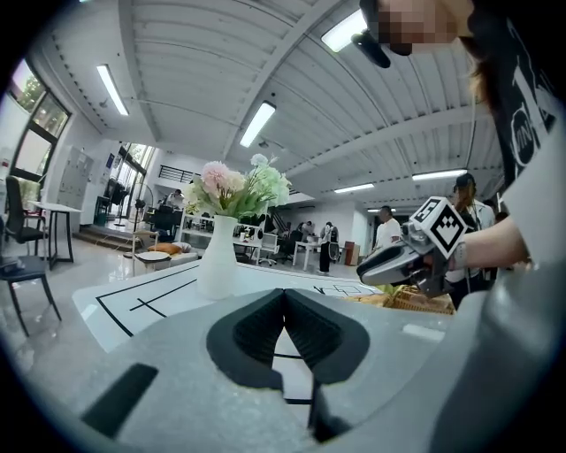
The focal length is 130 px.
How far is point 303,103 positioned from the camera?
165.7 centimetres

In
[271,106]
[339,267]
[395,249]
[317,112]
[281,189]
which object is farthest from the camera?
[339,267]

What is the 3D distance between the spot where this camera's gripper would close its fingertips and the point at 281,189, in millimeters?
238

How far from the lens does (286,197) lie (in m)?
0.344

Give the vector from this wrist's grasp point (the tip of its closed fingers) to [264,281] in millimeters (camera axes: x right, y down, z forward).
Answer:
(-78, 161, 359)

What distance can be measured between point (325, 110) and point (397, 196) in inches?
176.66

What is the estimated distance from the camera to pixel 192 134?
249.2 centimetres

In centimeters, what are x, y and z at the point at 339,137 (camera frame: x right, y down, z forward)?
(109.9, -171.7, 226.8)

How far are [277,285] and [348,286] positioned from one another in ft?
1.053

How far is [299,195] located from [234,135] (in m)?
3.337

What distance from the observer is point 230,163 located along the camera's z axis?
375.7 cm

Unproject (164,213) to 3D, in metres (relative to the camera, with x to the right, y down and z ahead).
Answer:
(-2.982, -0.257, 2.668)

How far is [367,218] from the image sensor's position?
213.09 inches

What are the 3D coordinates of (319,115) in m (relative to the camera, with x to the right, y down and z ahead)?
(0.602, -1.822, 1.835)

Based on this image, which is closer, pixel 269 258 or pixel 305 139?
pixel 305 139

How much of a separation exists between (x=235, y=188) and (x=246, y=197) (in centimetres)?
3.6

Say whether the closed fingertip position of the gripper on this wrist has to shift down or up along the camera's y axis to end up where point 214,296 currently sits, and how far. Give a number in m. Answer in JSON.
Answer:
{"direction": "down", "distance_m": 0.121}

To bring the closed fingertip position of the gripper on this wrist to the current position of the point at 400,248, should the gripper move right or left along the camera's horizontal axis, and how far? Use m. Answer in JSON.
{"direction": "right", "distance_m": 0.203}

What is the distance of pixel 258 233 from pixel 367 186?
328.6 centimetres

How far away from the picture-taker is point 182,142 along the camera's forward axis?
2762 mm

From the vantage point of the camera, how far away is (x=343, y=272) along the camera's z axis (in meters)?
3.909

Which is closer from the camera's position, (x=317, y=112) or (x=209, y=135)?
(x=317, y=112)

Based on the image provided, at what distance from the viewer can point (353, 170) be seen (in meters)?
3.309

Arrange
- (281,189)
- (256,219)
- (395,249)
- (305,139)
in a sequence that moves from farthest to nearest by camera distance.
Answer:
(256,219) → (305,139) → (281,189) → (395,249)

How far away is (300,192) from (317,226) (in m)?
1.572

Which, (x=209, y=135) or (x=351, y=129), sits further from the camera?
(x=209, y=135)

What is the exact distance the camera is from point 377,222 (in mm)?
5430
